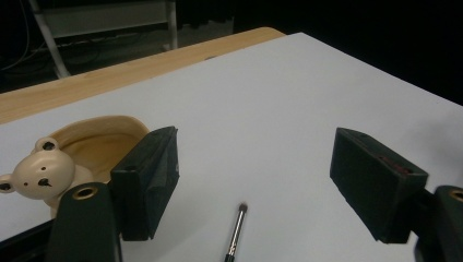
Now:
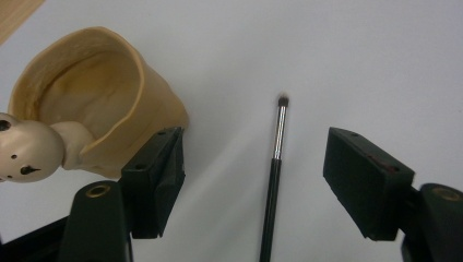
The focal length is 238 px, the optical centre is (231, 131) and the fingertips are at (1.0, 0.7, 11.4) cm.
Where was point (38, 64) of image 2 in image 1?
[75, 127]
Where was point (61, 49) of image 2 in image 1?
[97, 122]
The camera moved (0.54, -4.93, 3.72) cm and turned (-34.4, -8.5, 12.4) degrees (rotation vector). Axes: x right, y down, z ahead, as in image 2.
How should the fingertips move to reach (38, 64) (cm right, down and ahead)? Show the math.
In image 1: (75, 127)
Lens distortion: small
Without the rotation = (75, 127) rotated by (34.4, 8.5, -12.4) degrees = (88, 8)
Parallax in y = 8 − 64 = -56 px
Pixels from centre = 8 − 131 = -123 px
Depth = (focal length × move down − pixels from centre × move ahead) ÷ parallax = (238 × (-4.93) − (-123) × 3.72) ÷ (-56) = (-1173.34 − (-457.56)) ÷ (-56) = -715.78 ÷ (-56) = 12.8 cm
Right of the camera = (x − centre x) × depth ÷ focal length = (38 − 231) × 12.8 ÷ 238 = -10.4 cm
Down from the camera = (y − centre y) × depth ÷ focal length = (64 − 131) × 12.8 ÷ 238 = -3.6 cm
From the fingertips = (right, down, depth) − fingertips = (-10.4, -3.6, 12.8) − (1.0, 0.7, 11.4) = (-11.4, -4.3, 1.4) cm
If I closed now, would that point be between the fingertips? no
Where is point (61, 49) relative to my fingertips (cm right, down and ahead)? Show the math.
In image 1: (97, 122)
Lens distortion: small
Without the rotation = (97, 122) rotated by (34.4, 8.5, -12.4) degrees = (106, -4)
Parallax in y = -4 − 49 = -53 px
Pixels from centre = -4 − 131 = -135 px
Depth = (focal length × move down − pixels from centre × move ahead) ÷ parallax = (238 × (-4.93) − (-135) × 3.72) ÷ (-53) = (-1173.34 − (-502.2)) ÷ (-53) = -671.14 ÷ (-53) = 12.7 cm
Right of the camera = (x − centre x) × depth ÷ focal length = (61 − 231) × 12.7 ÷ 238 = -9.1 cm
Down from the camera = (y − centre y) × depth ÷ focal length = (49 − 131) × 12.7 ÷ 238 = -4.4 cm
From the fingertips = (right, down, depth) − fingertips = (-9.1, -4.4, 12.7) − (1.0, 0.7, 11.4) = (-10.1, -5.1, 1.3) cm
If I closed now, would that point be between the fingertips? no
